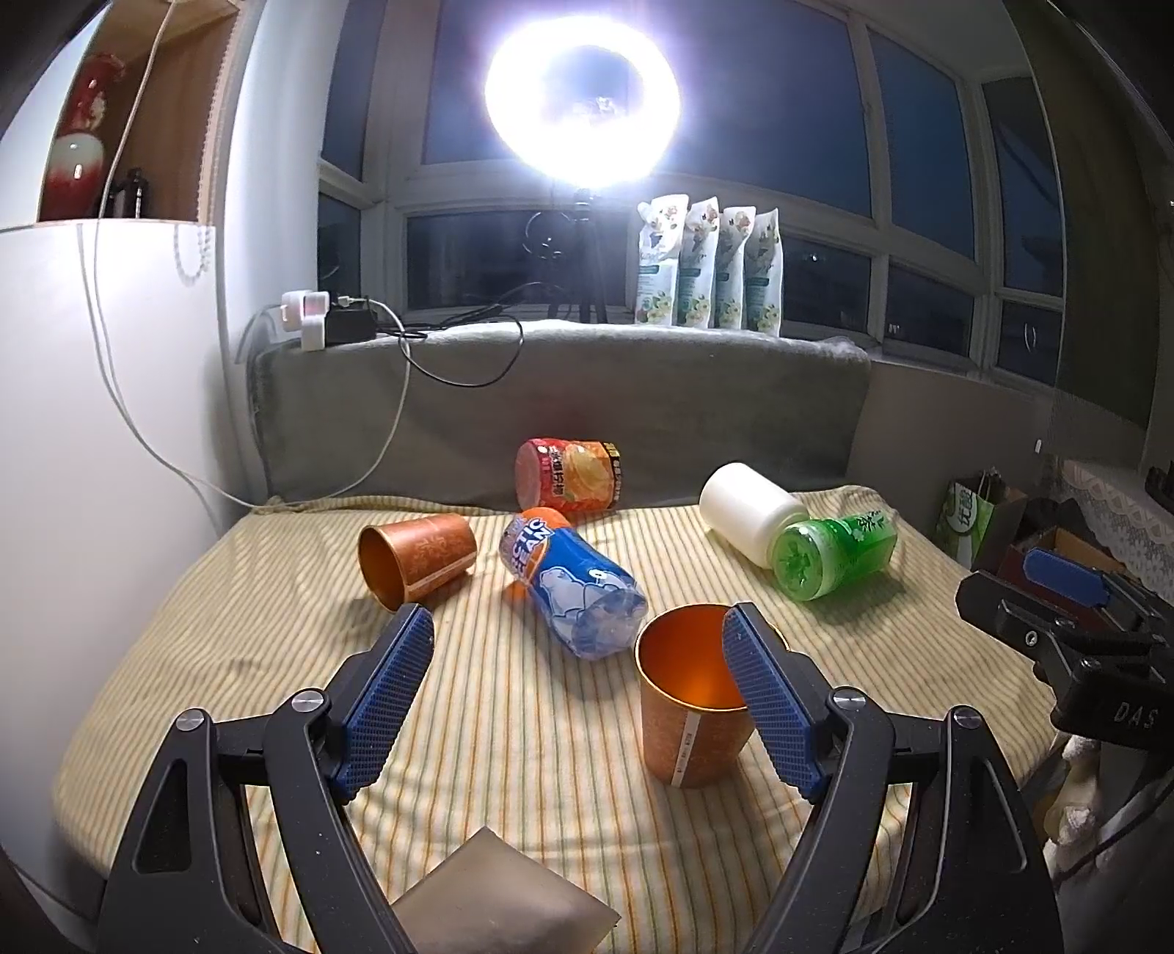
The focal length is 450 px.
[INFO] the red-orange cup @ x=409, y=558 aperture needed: 0.058 metres
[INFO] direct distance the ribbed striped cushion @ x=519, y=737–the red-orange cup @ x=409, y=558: 0.153 metres
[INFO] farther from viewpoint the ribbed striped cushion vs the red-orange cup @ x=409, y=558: The red-orange cup
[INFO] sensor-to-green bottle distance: 0.318 metres
